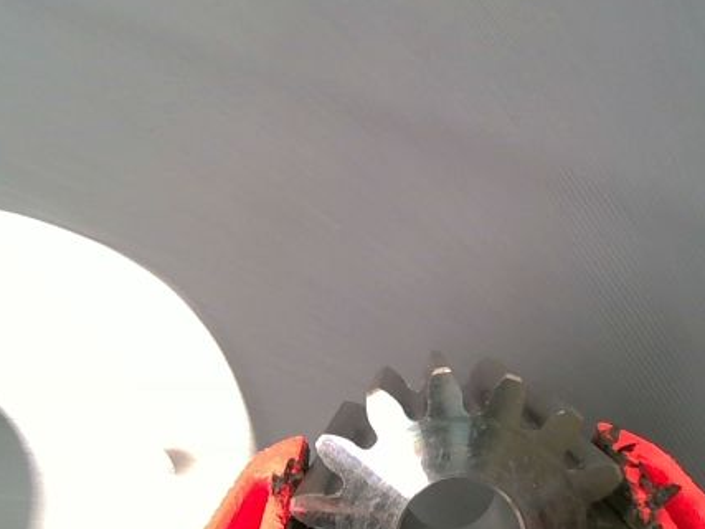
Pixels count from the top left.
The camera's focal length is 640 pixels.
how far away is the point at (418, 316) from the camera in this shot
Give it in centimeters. 15.3
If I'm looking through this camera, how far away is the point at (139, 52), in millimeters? 171
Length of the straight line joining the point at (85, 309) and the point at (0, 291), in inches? 0.9
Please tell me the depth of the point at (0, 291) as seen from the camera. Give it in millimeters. 163
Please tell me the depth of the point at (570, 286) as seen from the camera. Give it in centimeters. 14.9
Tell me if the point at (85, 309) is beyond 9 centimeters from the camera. yes
